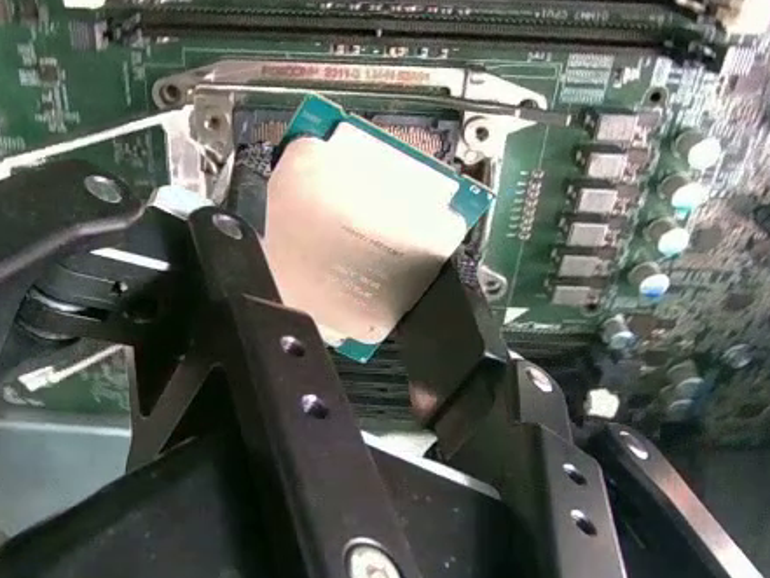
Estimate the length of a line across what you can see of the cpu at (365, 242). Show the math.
Real size: about 4.1 cm
Edge pixels: (268, 185), (432, 282)
Size in the image = sqrt((432 - 268)^2 + (282 - 185)^2) = 191 px
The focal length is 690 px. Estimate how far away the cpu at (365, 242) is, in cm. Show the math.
Depth = focal length * real size / size in the image = 690 * 4.1 / 191 = 14.8 cm
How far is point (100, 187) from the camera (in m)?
0.104
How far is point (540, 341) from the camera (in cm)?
21.8
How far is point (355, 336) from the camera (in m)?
0.159
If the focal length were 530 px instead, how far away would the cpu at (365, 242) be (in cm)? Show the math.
Depth = focal length * real size / size in the image = 530 * 4.1 / 191 = 11.4 cm
